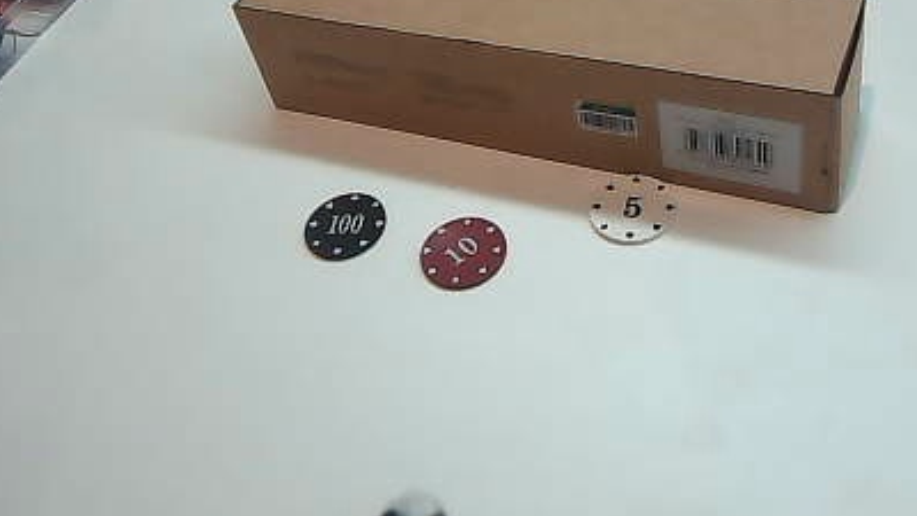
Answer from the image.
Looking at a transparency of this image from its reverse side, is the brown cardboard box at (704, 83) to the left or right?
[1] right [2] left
[2]
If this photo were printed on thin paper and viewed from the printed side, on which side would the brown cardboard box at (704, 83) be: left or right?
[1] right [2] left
[1]
